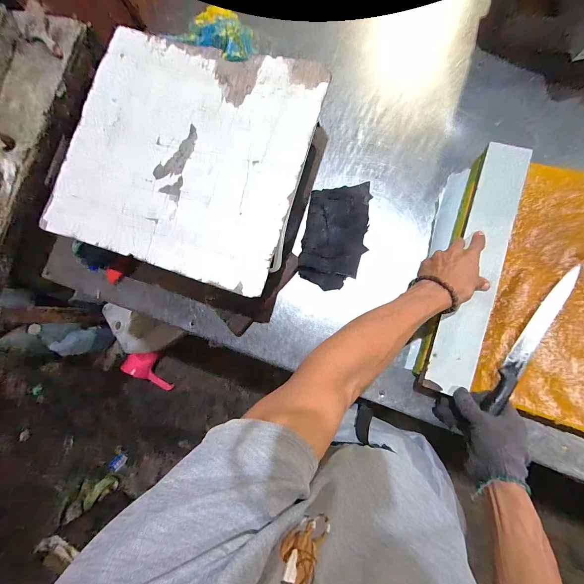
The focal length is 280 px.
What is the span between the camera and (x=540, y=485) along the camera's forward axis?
131.5 centimetres

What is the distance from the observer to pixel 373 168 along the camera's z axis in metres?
0.58

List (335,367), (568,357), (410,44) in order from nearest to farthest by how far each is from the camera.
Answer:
1. (335,367)
2. (568,357)
3. (410,44)

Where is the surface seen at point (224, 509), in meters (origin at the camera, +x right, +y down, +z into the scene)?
(-0.041, 0.130, 0.168)

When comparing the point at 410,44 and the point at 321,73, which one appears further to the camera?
the point at 410,44

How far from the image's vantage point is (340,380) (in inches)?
11.85

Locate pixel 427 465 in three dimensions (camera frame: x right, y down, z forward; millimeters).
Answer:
(221, 283, 458)

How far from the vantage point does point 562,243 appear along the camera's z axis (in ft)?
1.61

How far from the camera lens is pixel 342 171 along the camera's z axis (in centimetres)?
59.1

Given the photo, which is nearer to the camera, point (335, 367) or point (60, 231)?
point (335, 367)

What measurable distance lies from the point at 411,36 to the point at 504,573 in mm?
931

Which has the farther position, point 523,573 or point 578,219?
point 578,219

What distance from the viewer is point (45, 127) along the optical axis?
908 millimetres

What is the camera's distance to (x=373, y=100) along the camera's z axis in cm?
60.6

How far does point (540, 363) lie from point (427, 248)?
0.857 ft

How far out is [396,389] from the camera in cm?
52.3

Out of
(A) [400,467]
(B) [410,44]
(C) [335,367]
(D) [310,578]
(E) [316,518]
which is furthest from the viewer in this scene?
(B) [410,44]

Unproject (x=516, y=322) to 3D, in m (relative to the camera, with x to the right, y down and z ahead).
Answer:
(0.379, 0.051, 0.474)

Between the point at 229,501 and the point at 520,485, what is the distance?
0.39 metres

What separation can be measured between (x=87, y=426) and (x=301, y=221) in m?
1.82

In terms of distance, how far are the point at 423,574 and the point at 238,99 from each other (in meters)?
0.67

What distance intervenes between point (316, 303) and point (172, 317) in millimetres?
315

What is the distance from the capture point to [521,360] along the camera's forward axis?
0.43m
